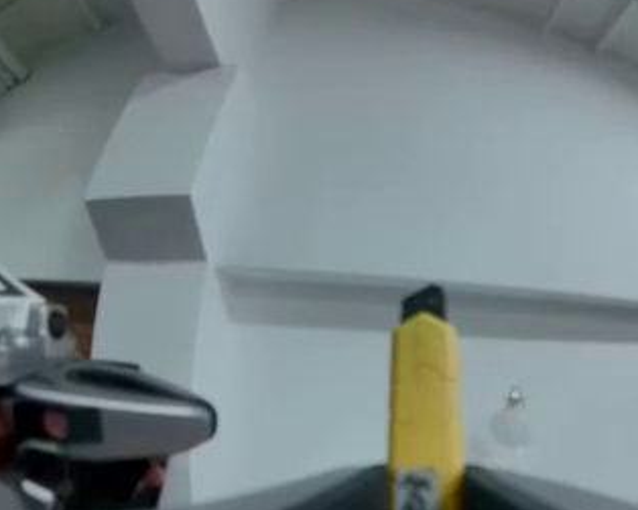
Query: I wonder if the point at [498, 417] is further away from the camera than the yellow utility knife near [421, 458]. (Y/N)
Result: Y
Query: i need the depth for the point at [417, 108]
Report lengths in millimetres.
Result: about 1103 millimetres
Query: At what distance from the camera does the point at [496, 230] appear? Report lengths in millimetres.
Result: about 892 millimetres
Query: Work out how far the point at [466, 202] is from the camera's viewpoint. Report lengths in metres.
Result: about 0.94 metres
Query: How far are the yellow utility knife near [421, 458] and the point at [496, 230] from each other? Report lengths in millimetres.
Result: about 975 millimetres
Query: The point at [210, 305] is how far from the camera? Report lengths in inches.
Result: about 38 inches
